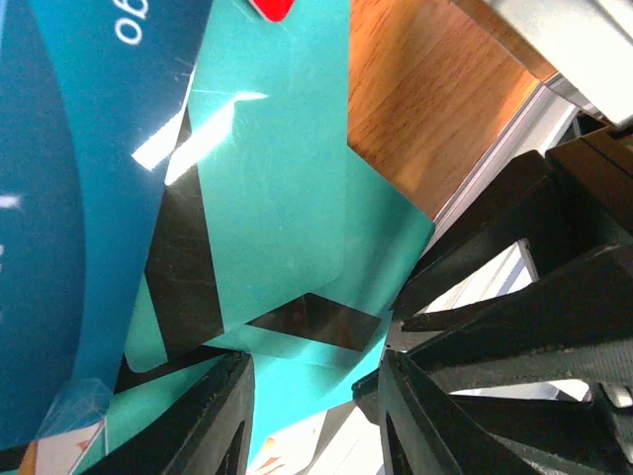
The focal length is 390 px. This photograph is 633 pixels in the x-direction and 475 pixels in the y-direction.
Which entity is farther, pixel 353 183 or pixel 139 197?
pixel 353 183

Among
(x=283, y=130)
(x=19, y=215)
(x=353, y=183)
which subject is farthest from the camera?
(x=353, y=183)

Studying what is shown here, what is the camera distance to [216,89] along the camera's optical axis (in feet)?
0.213

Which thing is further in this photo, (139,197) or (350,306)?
(350,306)

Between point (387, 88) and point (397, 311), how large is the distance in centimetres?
7.1

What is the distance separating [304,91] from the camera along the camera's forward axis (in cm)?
7.8

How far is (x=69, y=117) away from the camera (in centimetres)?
5.1

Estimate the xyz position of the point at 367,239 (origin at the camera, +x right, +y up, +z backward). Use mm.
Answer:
(15, -2, -109)

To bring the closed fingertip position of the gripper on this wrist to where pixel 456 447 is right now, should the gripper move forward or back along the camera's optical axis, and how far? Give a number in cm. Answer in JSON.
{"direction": "back", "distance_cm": 4.1}

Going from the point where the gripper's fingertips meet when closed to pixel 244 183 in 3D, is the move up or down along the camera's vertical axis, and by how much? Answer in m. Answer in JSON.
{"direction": "up", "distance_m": 0.044}

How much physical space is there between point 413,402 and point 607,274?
44mm

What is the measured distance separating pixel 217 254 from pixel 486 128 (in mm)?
113

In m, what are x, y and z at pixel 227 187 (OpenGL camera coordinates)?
(-0.016, 0.009, -0.074)

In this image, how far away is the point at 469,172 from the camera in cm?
14.6

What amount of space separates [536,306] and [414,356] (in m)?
0.033

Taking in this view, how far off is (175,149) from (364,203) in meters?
0.054

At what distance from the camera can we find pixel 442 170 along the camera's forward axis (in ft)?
0.432

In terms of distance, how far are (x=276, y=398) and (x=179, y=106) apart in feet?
0.275

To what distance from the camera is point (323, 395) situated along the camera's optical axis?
12.7 centimetres

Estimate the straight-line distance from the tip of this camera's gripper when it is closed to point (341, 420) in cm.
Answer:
6.6

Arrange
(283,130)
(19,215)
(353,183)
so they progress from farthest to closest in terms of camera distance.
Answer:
(353,183), (283,130), (19,215)

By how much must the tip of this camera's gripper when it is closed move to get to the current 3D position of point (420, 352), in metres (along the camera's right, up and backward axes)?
(0.027, 0.003, -0.005)

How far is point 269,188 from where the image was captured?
8.1cm

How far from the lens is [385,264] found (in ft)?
0.386

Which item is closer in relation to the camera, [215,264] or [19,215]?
[19,215]

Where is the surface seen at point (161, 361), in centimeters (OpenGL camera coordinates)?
(-3.1, -2.6, -7.9)

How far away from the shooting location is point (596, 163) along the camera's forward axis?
97 mm
